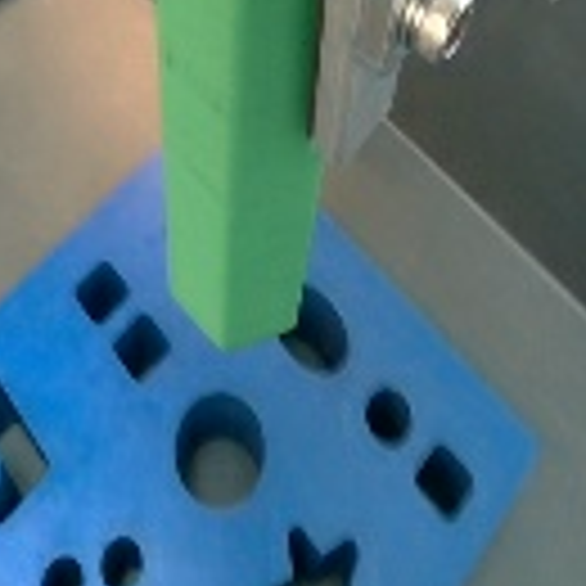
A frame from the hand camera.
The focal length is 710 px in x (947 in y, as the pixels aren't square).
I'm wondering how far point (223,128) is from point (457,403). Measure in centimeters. 25.7 cm.
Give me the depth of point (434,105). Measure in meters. 0.452 m.
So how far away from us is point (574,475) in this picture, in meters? 0.405 m.
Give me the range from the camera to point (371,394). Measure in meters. 0.358 m.
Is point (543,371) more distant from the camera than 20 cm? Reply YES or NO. YES.
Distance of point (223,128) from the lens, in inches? 5.1 in.
